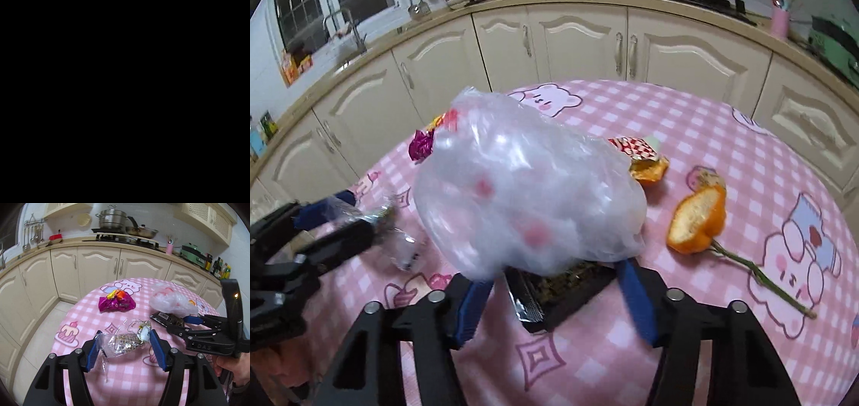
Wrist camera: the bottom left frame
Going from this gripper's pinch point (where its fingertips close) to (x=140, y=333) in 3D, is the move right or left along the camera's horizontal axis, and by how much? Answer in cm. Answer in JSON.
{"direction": "right", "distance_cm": 1.8}

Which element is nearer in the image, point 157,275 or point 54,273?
point 157,275

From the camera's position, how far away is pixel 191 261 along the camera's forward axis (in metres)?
0.696

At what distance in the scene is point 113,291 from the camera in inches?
7.79

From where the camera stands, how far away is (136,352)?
0.140 meters

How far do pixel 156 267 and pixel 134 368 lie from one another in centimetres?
73.7

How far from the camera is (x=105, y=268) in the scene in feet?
2.492

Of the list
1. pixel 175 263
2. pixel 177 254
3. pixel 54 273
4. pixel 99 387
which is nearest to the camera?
pixel 99 387

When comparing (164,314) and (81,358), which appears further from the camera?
(164,314)

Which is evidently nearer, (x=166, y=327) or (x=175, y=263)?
(x=166, y=327)

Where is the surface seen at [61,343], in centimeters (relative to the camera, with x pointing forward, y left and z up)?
(12.4, 10.4, -5.8)

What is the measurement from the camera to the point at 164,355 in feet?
0.232

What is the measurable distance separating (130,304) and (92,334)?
102 millimetres

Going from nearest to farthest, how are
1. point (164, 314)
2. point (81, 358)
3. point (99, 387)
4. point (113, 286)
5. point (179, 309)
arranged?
point (81, 358) < point (99, 387) < point (179, 309) < point (164, 314) < point (113, 286)

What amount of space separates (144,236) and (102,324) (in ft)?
2.884

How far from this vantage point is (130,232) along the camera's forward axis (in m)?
0.678

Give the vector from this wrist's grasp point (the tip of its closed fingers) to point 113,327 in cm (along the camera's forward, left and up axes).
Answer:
(3.8, 2.3, -0.2)

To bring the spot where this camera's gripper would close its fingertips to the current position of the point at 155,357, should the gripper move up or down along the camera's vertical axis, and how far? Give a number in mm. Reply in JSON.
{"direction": "down", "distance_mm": 46}

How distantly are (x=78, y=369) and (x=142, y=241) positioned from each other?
109.3cm

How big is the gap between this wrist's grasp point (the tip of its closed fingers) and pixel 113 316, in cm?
6.6

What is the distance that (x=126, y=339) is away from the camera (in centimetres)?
10.7

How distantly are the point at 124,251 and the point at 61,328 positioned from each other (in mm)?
697

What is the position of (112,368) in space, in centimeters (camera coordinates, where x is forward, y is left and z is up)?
(11.4, 1.9, -8.6)

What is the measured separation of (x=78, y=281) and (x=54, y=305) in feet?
1.819

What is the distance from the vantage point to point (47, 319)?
34.84 inches

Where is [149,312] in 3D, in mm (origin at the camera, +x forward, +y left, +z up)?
(213, -55, -12)

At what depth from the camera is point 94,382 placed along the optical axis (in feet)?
0.305
